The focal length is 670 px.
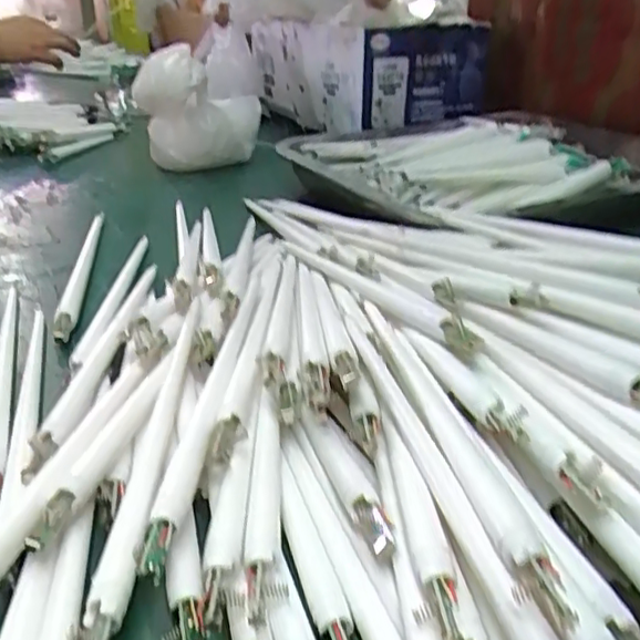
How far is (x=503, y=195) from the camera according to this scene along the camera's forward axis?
502mm

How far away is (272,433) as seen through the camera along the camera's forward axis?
0.27 metres

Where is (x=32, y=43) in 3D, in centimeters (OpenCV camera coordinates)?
(-43.3, -41.6, 101.4)

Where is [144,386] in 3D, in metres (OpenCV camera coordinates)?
(-0.075, 0.029, 0.289)

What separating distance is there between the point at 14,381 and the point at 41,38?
857 millimetres

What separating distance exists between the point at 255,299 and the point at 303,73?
519 mm

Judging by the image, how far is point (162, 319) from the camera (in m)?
0.33

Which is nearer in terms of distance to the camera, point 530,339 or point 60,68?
point 530,339

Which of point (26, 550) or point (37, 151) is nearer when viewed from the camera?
point (26, 550)

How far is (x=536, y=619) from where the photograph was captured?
0.564ft

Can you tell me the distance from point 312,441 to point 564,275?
0.14m

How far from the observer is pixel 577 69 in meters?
0.77

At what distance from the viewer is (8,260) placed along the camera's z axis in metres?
0.46

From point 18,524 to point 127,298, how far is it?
185mm

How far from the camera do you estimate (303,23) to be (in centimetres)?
74.1

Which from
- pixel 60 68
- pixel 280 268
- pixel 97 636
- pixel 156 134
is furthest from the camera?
pixel 60 68

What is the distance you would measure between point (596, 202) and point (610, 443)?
1.030 ft

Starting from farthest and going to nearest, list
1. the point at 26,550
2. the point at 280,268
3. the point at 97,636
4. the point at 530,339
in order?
the point at 280,268 → the point at 530,339 → the point at 26,550 → the point at 97,636

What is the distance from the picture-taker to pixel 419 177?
1.687ft

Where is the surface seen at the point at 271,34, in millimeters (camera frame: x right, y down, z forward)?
(-58, -346, 817)

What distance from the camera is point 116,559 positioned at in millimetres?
208

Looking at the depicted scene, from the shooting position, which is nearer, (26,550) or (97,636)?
(97,636)

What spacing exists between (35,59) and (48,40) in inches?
2.92
